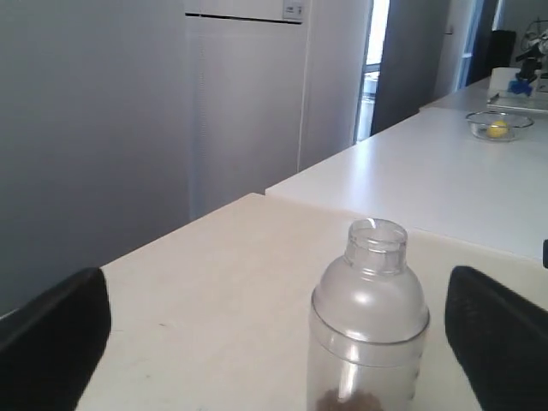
Camera distance of the surface at 270,250, in cm?
about 72.5 cm
Depth reading at the bottle seen at 371,317, in cm?
about 28.2 cm
Compare the depth of the surface at 433,217 and the surface at 200,370; which is closer to the camera?
the surface at 200,370
What's the depth of the surface at 218,345 in this frame, in cm?
about 49.9 cm
What's the depth of the surface at 484,167 in this frame, in cm?
about 113.2 cm
Now determine: the surface at 193,339 or the surface at 534,132, which is farther from the camera?
the surface at 534,132
